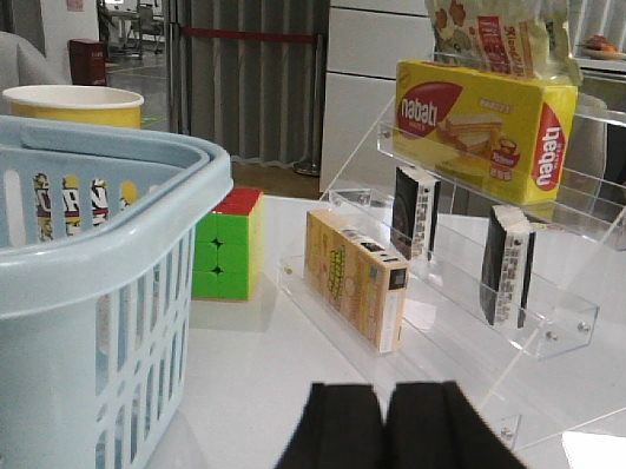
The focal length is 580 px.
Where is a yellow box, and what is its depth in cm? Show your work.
Location: (493, 130)
Edges: (470, 184), (489, 72)
Apparent size = √((489 − 470)² + (184 − 72)²) = 114 px
Real size ≈ 9.2 cm
Depth = focal length × real size ÷ apparent size = 580 × 9.2 ÷ 114 = 46.8 cm
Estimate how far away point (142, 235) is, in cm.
22.5
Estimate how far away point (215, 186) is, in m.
0.314
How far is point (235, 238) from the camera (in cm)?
54.5
